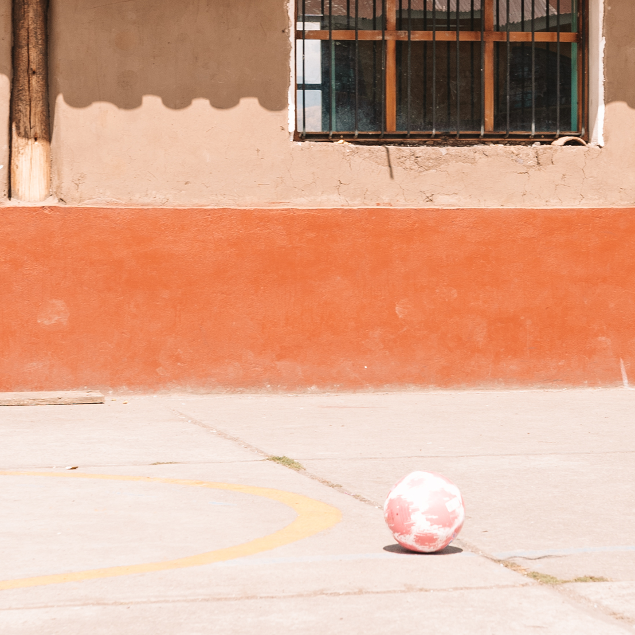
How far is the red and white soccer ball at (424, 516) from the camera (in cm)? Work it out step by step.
Edge pixels: (423, 471), (423, 552)
Physical size: about 23.1 cm
Apparent size = 552 - 471 = 81 px
Focal length: about 1700 px
Depth = focal length * physical size / apparent size = 1700 * 23.1 / 81 = 484.8 cm
